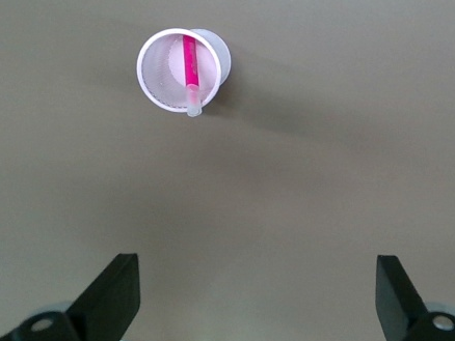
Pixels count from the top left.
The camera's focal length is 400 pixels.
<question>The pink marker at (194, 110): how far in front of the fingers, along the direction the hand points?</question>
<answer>Around 0.268 m</answer>
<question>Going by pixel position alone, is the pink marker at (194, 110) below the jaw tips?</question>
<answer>No</answer>
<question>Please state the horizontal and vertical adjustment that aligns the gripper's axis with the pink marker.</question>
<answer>Left 0.086 m / up 0.041 m</answer>
